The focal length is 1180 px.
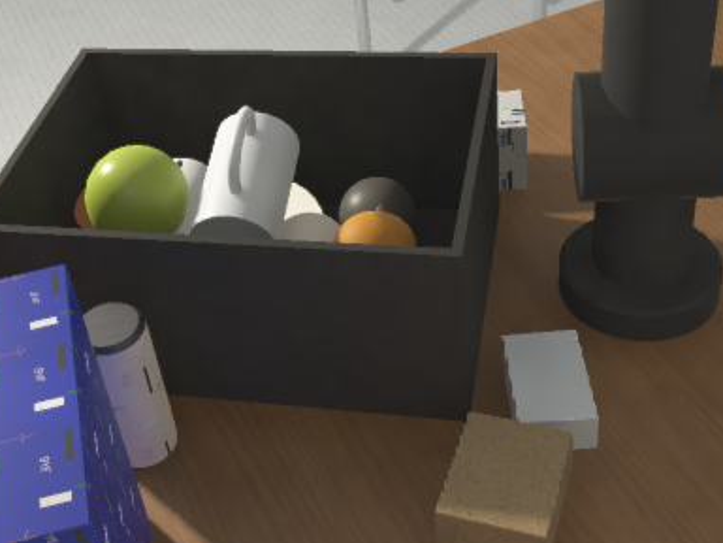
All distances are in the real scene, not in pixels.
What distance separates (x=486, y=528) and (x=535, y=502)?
0.125ft

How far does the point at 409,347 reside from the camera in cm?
88.1

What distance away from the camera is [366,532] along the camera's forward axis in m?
0.856

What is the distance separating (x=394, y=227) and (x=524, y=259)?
0.212 metres

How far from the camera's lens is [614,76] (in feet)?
2.789

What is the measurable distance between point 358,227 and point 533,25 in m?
0.565

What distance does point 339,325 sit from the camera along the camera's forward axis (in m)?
0.878

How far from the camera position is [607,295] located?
964 millimetres

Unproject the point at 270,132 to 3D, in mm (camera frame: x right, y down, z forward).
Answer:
(-72, -109, 926)

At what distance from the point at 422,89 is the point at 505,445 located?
1.099ft

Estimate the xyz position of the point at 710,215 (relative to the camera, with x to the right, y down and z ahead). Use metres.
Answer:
(0.313, -0.050, 1.078)

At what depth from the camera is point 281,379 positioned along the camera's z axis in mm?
932

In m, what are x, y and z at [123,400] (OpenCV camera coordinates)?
(-0.174, 0.094, 0.859)

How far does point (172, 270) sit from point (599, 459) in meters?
0.344

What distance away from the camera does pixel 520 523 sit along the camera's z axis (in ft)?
2.633

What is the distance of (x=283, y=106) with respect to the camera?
1065 mm

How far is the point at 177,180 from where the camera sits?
2.988 feet
